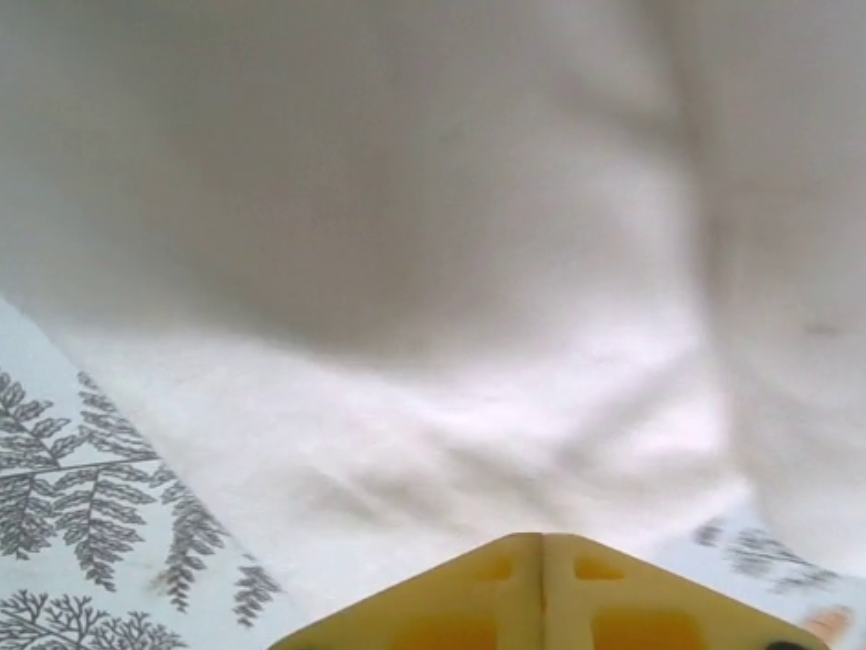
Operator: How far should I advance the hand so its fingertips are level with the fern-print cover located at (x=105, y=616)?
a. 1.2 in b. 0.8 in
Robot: b
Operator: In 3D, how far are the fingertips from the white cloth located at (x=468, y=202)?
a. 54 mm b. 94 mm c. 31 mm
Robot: a
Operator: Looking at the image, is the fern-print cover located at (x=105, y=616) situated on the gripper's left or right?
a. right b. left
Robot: b
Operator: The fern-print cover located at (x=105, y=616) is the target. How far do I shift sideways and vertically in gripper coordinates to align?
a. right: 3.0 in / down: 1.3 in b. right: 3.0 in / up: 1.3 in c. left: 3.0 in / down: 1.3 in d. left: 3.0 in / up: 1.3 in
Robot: c
